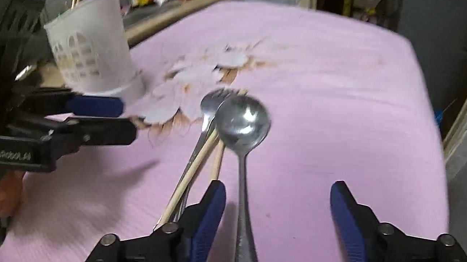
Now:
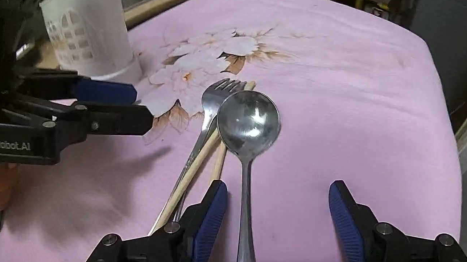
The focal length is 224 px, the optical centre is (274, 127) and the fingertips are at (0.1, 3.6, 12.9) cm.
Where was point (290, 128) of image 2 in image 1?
[280, 125]
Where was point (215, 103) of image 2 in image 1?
[212, 109]
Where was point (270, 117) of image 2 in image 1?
[261, 116]
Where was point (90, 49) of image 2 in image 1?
[97, 67]
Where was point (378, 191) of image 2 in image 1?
[364, 179]
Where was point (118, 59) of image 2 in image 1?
[122, 76]
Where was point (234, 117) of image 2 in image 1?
[229, 118]
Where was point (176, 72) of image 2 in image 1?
[176, 85]
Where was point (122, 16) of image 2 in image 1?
[124, 36]
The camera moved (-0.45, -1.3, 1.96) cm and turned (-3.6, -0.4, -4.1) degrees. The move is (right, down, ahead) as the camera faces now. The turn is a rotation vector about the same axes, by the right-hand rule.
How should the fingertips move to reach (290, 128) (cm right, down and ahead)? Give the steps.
In image 1: (280, 125)
Lens distortion: small
Without the rotation = (280, 125) rotated by (3.6, 0.4, 4.1) degrees = (282, 111)
Parallax in y = 111 − 128 = -17 px
Pixels from centre = 111 − 127 = -16 px
Depth = (focal length × move down − pixels from centre × move ahead) / parallax = (224 × (-1.3) − (-16) × 1.96) / (-17) = (-291.2 − (-31.36)) / (-17) = -259.84 / (-17) = 15.3 cm
Right of the camera = (x − centre x) × depth / focal length = (290 − 274) × 15.3 / 224 = 1.1 cm
Down from the camera = (y − centre y) × depth / focal length = (128 − 127) × 15.3 / 224 = 0.1 cm
Offset = (right, down, depth) − fingertips = (1.1, 0.1, 15.3) − (0.1, 3.6, 12.9) = (1.0, -3.5, 2.4) cm
Between the fingers? no
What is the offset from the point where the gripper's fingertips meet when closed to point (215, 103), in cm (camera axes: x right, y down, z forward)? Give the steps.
In image 1: (212, 109)
Lens distortion: small
Without the rotation = (212, 109) rotated by (3.6, 0.4, 4.1) degrees = (215, 90)
Parallax in y = 90 − 103 = -13 px
Pixels from centre = 90 − 127 = -37 px
Depth = (focal length × move down − pixels from centre × move ahead) / parallax = (224 × (-1.3) − (-37) × 1.96) / (-13) = (-291.2 − (-72.52)) / (-13) = -218.68 / (-13) = 16.8 cm
Right of the camera ≈ -4.6 cm
Down from the camera ≈ -1.8 cm
Offset = (right, down, depth) − fingertips = (-4.6, -1.8, 16.8) − (0.1, 3.6, 12.9) = (-4.7, -5.4, 3.9) cm
Between the fingers? no
